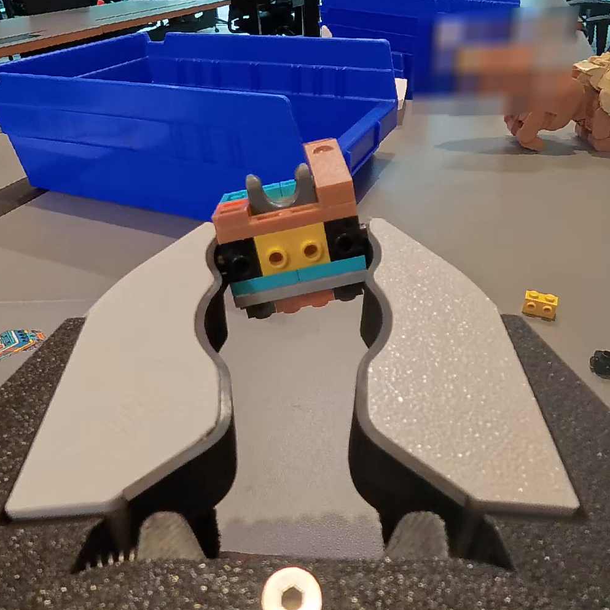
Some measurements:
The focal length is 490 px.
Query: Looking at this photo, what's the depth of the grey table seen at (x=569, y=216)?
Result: 36.8 cm
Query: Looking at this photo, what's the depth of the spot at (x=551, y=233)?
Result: 34.9 cm
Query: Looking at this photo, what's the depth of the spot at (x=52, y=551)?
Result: 6.0 cm
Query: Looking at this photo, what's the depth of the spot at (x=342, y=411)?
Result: 22.7 cm
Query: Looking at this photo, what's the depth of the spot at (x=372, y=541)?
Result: 18.2 cm
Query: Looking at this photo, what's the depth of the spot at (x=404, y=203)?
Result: 39.2 cm
